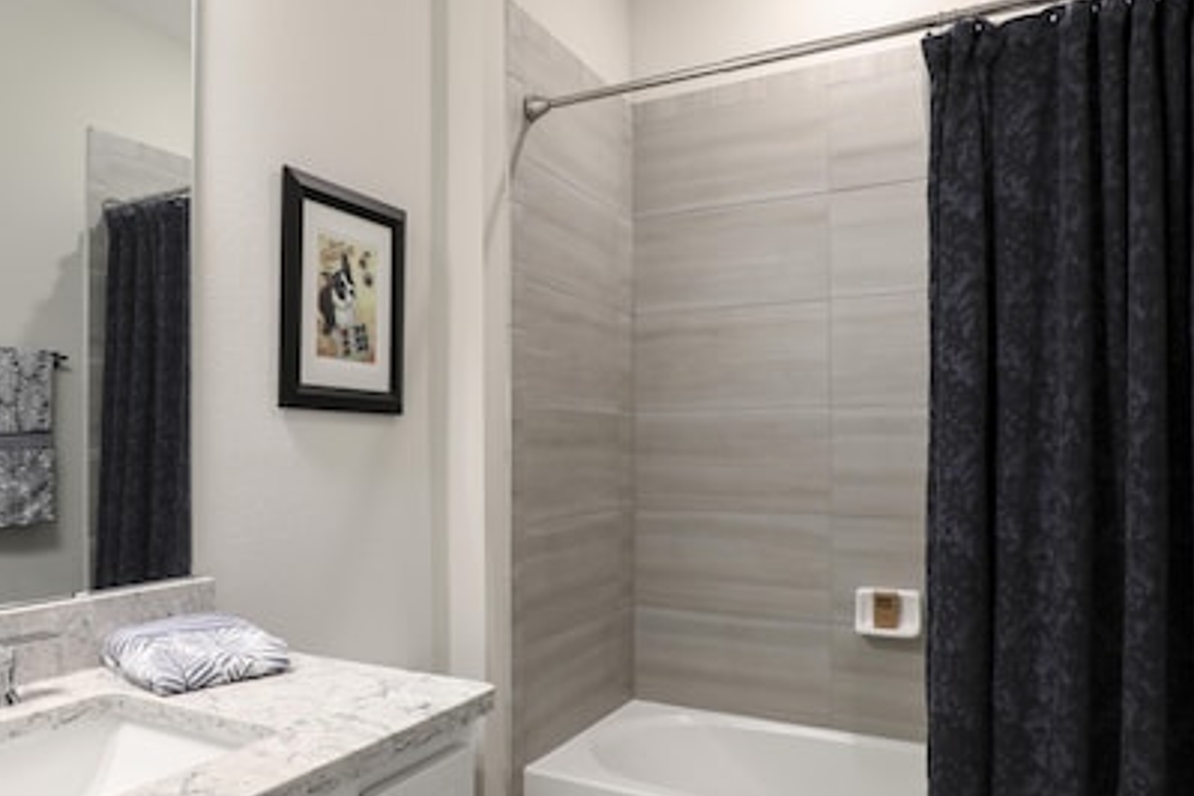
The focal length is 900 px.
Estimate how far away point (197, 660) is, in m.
1.275
